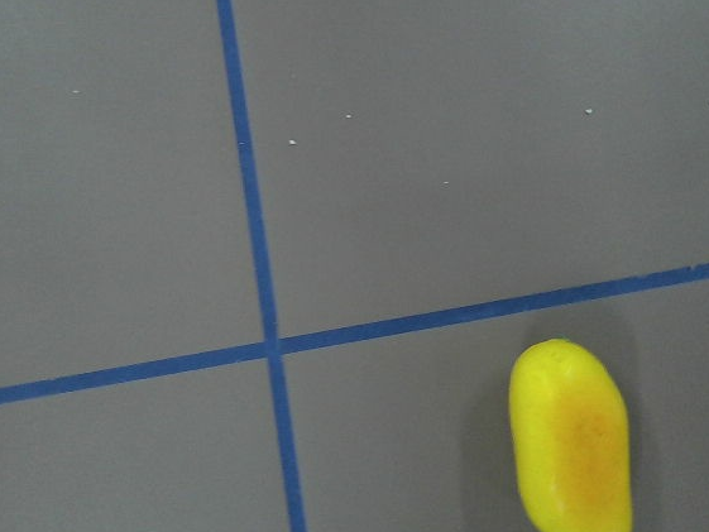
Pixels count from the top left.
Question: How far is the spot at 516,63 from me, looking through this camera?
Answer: About 37.7 centimetres

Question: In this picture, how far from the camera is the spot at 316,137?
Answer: About 37.3 centimetres

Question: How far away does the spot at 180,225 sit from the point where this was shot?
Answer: About 37.0 centimetres

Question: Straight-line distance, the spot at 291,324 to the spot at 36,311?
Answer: About 16.1 centimetres

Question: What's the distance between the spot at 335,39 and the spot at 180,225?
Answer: About 15.6 centimetres

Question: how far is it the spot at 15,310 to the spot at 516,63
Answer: About 35.5 centimetres

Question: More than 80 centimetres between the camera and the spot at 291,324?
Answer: No

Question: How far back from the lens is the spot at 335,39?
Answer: About 37.7 centimetres

